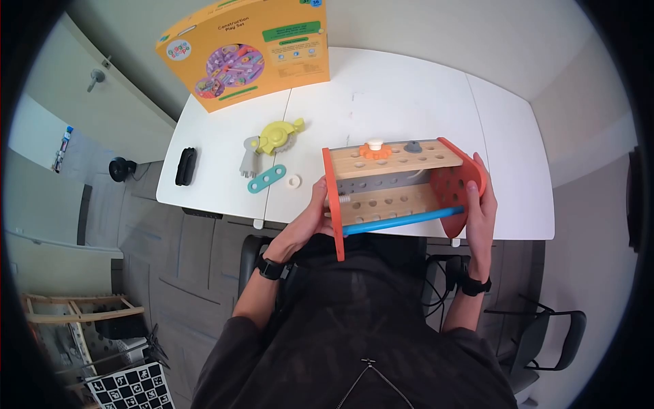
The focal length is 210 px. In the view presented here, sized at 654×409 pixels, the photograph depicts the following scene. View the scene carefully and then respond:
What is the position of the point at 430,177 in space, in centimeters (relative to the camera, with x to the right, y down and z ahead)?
(24.3, -5.0, 43.0)

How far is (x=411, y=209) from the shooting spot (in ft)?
1.363

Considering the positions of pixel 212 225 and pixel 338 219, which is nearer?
pixel 338 219

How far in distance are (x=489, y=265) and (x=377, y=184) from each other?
0.285 metres

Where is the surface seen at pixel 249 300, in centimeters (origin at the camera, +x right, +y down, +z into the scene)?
(-14.1, 19.1, 34.6)

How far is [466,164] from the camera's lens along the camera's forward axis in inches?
11.30

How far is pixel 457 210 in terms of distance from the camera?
31.8 cm

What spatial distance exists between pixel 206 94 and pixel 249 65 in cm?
15.8

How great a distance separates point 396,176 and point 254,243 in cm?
35.3

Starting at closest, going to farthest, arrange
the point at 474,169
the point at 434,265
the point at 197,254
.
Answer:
the point at 474,169
the point at 434,265
the point at 197,254

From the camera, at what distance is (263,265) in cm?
35.2

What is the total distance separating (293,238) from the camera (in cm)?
34.9

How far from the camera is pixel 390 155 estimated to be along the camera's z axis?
1.072ft

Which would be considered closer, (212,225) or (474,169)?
(474,169)

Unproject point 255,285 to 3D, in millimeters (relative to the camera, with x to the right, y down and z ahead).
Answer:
(-128, 161, 356)

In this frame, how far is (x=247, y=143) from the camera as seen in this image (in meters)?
0.480

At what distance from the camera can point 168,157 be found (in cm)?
54.0

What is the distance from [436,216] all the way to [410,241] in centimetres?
27.7

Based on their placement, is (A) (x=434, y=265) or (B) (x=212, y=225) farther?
(B) (x=212, y=225)

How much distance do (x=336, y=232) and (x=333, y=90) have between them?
438 millimetres

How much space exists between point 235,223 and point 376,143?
3.770ft

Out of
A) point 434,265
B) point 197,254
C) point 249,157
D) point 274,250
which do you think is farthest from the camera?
point 197,254

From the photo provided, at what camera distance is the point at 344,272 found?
0.484 metres
